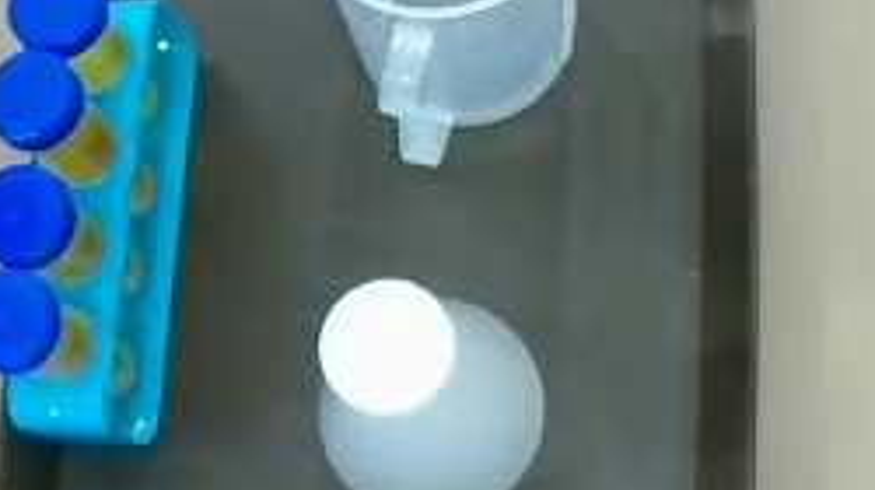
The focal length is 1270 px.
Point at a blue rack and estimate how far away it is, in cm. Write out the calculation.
Location: (78, 411)
Opposite edges: (79, 438), (137, 1)
Span in pixels = √((137 − 79)² + (438 − 1)²) = 441 px
Actual span ≈ 17.1 cm
Depth = focal length × actual span / span in pixels = 1270 × 17.1 / 441 = 49.2 cm
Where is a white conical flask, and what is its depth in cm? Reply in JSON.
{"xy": [428, 411], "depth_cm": 36.3}
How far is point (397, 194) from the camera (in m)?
0.502
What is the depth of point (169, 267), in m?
0.507
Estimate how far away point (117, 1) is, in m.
0.491
